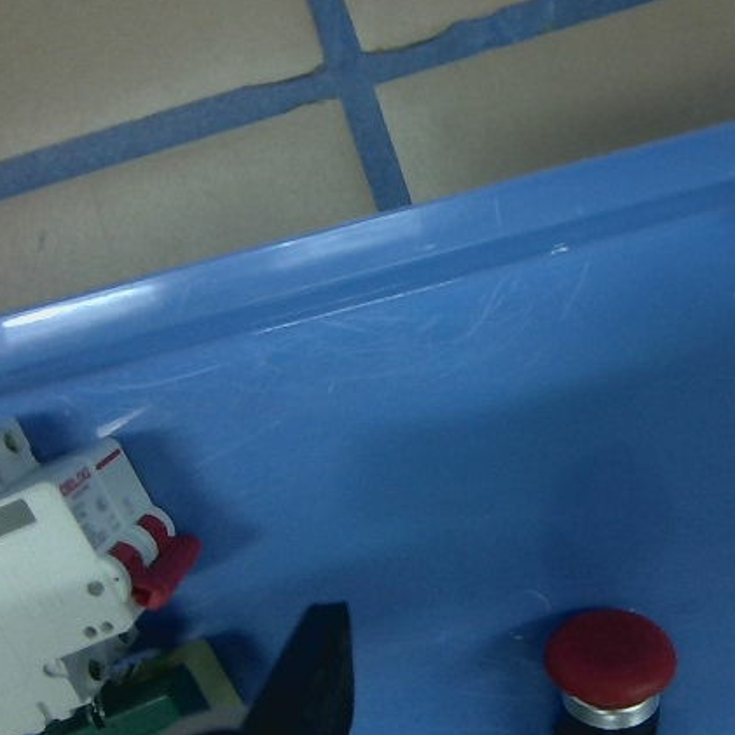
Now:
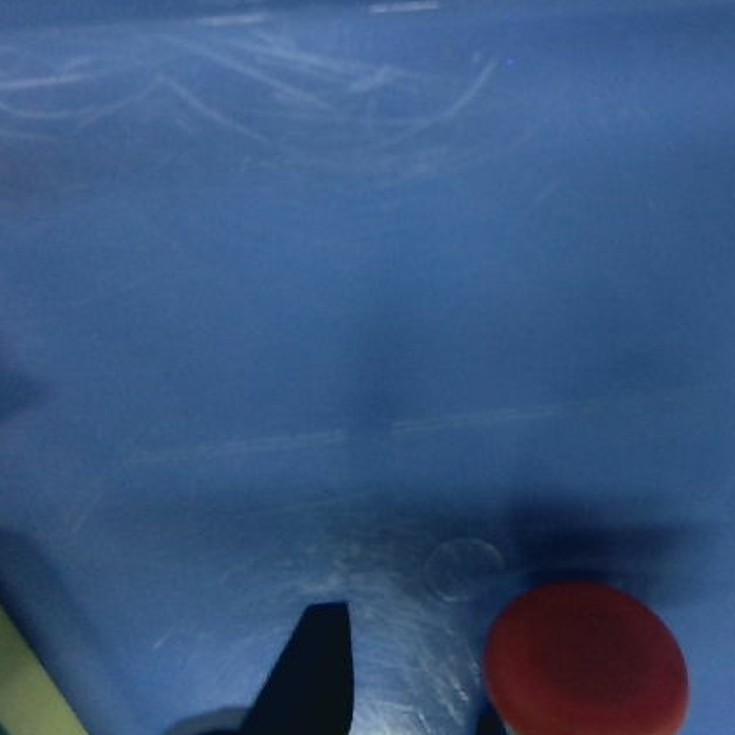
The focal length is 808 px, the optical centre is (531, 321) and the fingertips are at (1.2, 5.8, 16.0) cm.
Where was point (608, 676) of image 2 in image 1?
[614, 656]
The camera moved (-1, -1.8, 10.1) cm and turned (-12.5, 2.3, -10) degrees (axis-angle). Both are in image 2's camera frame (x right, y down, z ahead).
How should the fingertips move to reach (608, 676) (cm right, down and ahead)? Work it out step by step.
In image 1: (614, 656)
Lens distortion: small
Without the rotation = (614, 656) rotated by (12.5, -2.3, 10) degrees = (536, 470)
Disparity in y = 470 − 676 = -206 px
Pixels from centre = 470 − 321 = 149 px
Depth = (focal length × move down − pixels from centre × move ahead) ÷ disparity = (808 × (-1.8) − 149 × 10.1) ÷ (-206) = (-1454.4 − 1504.9) ÷ (-206) = -2959.3 ÷ (-206) = 14.4 cm
Right of the camera = (x − centre x) × depth ÷ focal length = (608 − 531) × 14.4 ÷ 808 = 1.4 cm
Down from the camera = (y − centre y) × depth ÷ focal length = (676 − 321) × 14.4 ÷ 808 = 6.3 cm
Offset = (right, down, depth) − fingertips = (1.4, 6.3, 14.4) − (1.2, 5.8, 16.0) = (0.2, 0.5, -1.6) cm
If I closed now, would that point be between the fingertips? yes
